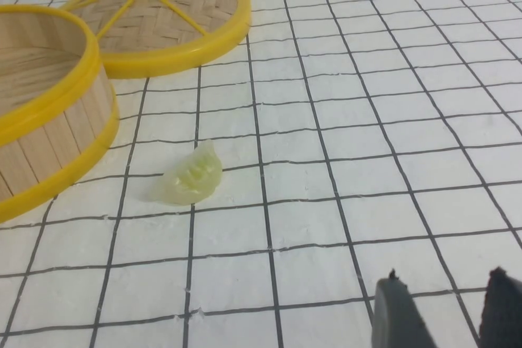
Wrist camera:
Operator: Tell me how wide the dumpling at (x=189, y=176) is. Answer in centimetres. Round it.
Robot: My estimate is 5 cm.
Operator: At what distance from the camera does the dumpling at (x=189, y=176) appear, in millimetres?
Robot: Maybe 318 mm.
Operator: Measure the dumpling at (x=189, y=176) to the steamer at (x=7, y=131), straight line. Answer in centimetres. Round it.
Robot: Somewhere around 11 cm.
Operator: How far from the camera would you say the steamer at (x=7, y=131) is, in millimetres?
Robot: 292 mm from the camera.
